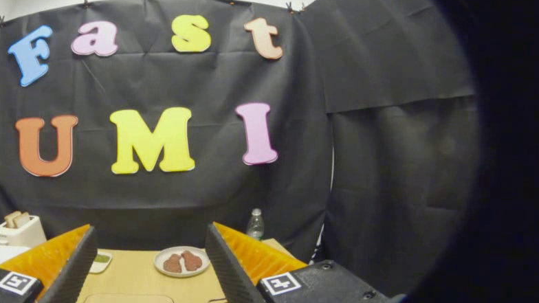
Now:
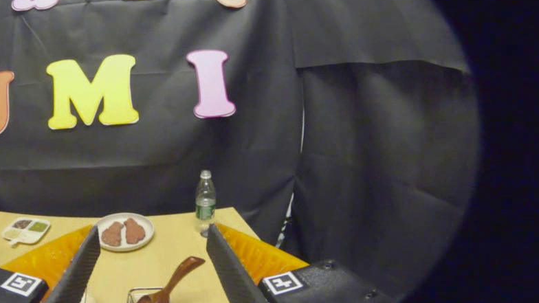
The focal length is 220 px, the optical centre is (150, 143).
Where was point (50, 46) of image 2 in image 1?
[112, 94]
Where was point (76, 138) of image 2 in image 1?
[137, 181]
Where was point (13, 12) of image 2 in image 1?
[73, 55]
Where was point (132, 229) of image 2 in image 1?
[189, 259]
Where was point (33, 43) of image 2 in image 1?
[96, 90]
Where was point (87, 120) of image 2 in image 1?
[148, 167]
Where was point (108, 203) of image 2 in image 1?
[167, 238]
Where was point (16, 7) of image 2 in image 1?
[76, 50]
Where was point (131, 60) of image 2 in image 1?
[188, 112]
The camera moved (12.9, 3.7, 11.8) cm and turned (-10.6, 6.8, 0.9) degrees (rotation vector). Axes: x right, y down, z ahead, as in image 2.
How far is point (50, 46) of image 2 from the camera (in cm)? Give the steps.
In image 1: (112, 94)
Lens distortion: too large to triangulate
Depth by eye ≈ 76.8 cm
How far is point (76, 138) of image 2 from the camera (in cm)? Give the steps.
In image 1: (137, 181)
Lens distortion: too large to triangulate
Depth by eye ≈ 83.2 cm
